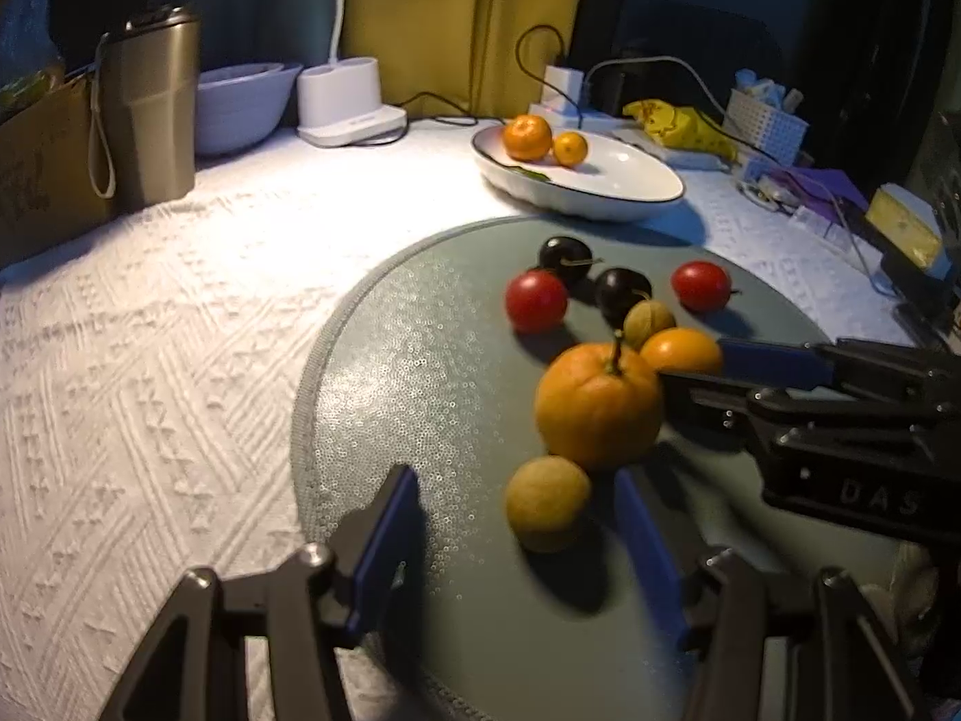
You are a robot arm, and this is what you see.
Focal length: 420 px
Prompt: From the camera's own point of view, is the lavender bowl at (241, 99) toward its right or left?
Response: left

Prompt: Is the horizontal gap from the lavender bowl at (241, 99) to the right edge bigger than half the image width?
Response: yes

